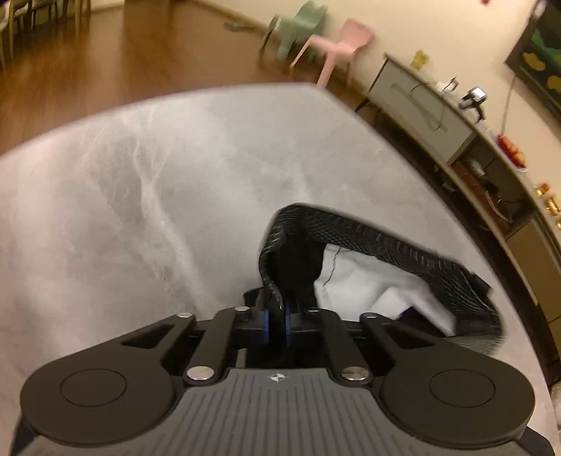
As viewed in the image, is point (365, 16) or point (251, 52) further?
point (251, 52)

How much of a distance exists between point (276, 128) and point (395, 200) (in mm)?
160

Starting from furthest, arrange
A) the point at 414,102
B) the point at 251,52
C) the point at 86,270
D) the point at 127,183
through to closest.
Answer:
the point at 251,52, the point at 414,102, the point at 127,183, the point at 86,270

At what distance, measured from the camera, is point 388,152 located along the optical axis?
1.105 ft

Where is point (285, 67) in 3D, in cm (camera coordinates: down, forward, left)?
(-117.1, 156.4, -3.9)

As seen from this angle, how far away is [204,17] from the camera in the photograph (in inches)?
77.54

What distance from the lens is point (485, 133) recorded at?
2.922 ft

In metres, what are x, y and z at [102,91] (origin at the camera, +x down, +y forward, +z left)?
(-0.739, 0.965, 0.912)

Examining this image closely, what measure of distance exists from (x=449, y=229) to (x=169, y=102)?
392 millimetres

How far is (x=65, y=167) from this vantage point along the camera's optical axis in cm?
19.0

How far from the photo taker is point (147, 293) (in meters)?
0.156

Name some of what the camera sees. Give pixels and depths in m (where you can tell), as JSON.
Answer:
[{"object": "grey table", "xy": [140, 196], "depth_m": 0.195}, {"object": "garment", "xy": [371, 277]}]

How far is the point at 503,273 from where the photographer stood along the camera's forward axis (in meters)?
1.004

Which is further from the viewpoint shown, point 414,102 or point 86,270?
point 414,102

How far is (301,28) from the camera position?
4.856ft

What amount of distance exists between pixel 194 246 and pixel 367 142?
270 mm

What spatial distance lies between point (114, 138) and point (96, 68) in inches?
62.22

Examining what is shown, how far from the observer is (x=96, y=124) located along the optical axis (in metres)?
0.229
